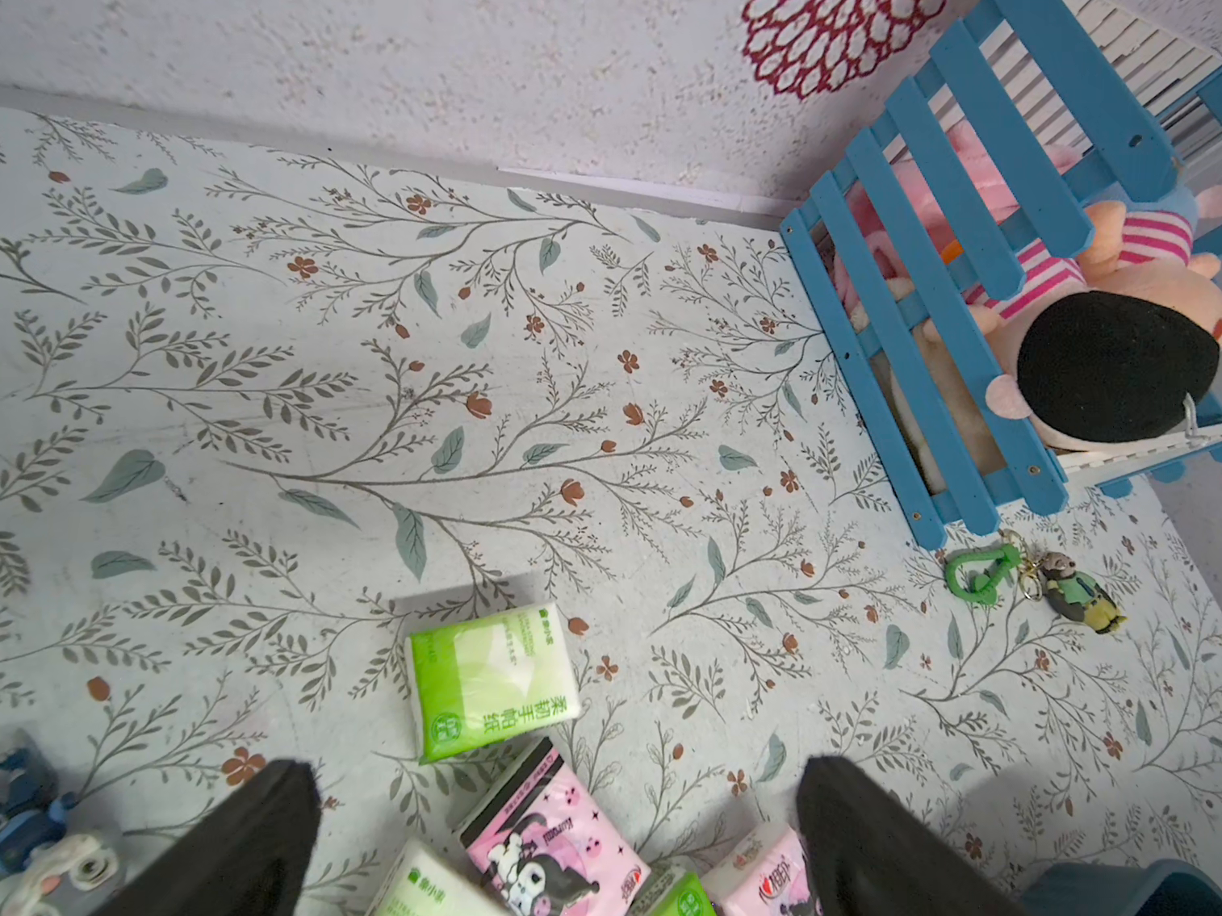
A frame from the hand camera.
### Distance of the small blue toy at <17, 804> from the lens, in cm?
19.2

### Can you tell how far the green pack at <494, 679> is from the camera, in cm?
25.4

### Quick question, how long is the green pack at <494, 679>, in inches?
3.0

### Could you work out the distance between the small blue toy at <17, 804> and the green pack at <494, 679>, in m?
0.173

